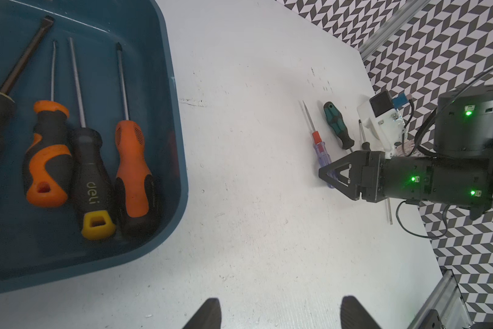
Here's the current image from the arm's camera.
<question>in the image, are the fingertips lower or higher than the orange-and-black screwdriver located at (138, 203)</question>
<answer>In the image, the fingertips appear lower than the orange-and-black screwdriver located at (138, 203).</answer>
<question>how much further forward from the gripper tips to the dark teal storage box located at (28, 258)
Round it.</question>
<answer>Still 5 cm.</answer>
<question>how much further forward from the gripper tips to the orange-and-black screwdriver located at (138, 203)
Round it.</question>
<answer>Still 8 cm.</answer>
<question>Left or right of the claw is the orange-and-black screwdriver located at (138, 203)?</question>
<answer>For the orange-and-black screwdriver located at (138, 203), it's left.</answer>
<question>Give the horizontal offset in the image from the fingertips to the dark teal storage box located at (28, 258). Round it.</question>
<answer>For the dark teal storage box located at (28, 258): 17 cm to the left.</answer>
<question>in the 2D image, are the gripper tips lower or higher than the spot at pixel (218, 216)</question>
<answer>The gripper tips are lower in the 2D image.</answer>
